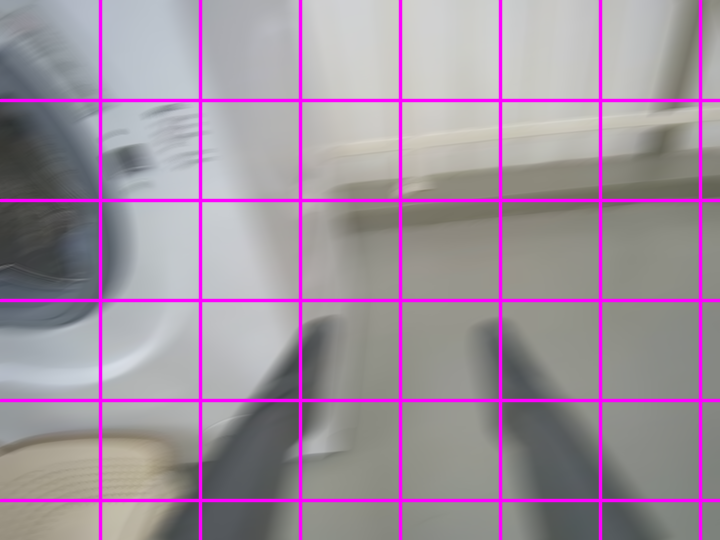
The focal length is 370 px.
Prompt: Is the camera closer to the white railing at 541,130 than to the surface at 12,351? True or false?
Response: False.

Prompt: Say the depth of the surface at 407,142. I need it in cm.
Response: Roughly 108.8 centimetres.

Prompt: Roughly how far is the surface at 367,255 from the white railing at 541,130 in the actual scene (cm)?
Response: Roughly 64.9 centimetres.

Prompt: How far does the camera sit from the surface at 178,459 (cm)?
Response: Roughly 54.3 centimetres.

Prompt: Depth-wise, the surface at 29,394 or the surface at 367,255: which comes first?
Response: The surface at 29,394.

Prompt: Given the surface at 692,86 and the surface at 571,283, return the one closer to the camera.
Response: The surface at 571,283.

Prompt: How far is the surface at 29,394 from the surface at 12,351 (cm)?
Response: Roughly 6.0 centimetres.

